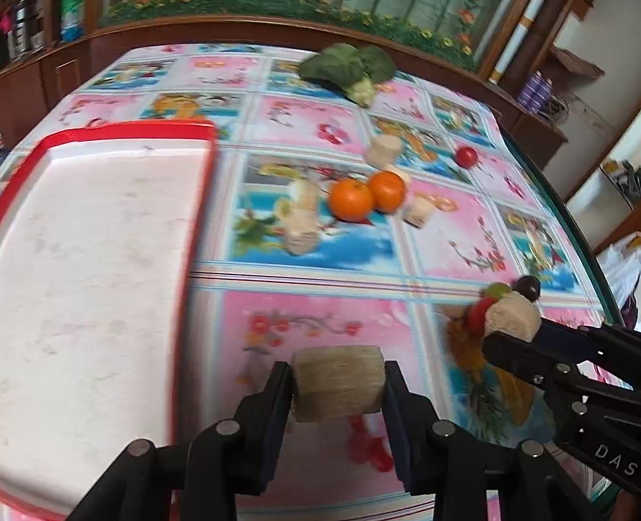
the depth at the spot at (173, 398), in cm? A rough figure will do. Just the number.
12
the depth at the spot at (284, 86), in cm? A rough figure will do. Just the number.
39
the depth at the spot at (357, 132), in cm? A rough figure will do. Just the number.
34
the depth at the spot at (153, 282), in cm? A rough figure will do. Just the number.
17
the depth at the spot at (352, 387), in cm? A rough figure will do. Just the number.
10
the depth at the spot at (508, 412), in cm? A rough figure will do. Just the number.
16
